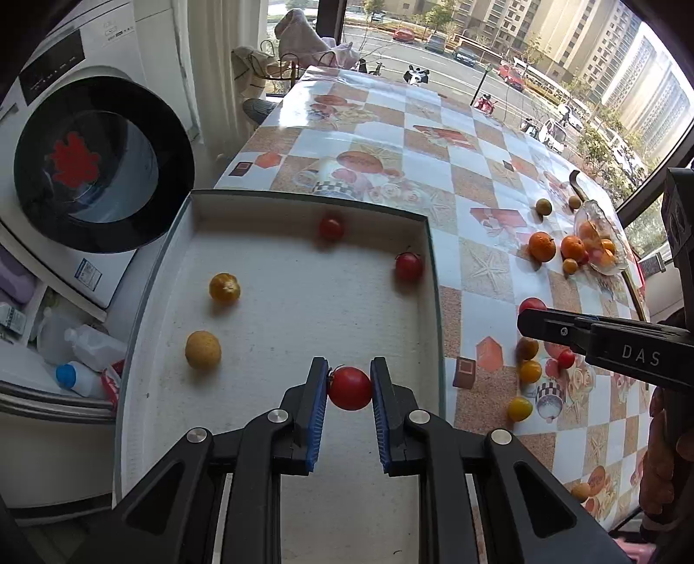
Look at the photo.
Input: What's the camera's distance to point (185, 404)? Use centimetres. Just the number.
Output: 15
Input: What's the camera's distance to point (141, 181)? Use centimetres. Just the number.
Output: 43
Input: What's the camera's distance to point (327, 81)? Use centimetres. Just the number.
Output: 37
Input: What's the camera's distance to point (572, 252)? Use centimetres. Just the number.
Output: 26
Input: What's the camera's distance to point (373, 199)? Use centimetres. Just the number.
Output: 26
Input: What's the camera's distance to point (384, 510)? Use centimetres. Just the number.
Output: 14
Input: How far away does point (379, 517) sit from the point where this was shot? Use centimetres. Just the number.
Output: 14
